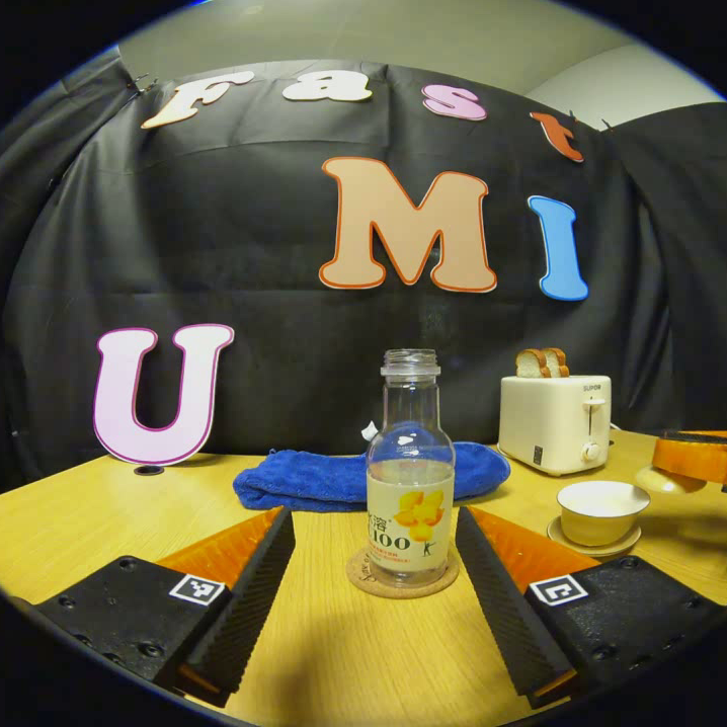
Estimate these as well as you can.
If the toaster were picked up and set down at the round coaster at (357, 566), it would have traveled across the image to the left.
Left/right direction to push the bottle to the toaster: right.
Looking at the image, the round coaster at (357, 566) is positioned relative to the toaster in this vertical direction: down.
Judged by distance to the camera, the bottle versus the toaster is closer.
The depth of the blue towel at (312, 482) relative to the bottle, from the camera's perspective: farther.
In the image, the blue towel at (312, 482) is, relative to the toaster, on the left.
